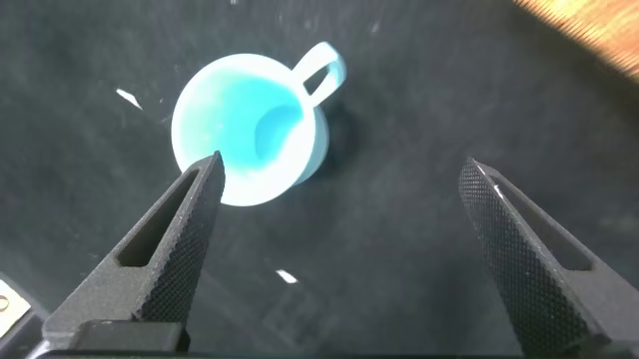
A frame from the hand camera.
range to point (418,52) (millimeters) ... 242
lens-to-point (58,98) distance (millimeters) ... 294
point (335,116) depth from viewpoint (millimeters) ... 256
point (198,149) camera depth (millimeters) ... 187
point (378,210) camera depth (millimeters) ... 255
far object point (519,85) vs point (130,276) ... point (519,85)
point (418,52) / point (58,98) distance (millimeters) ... 319
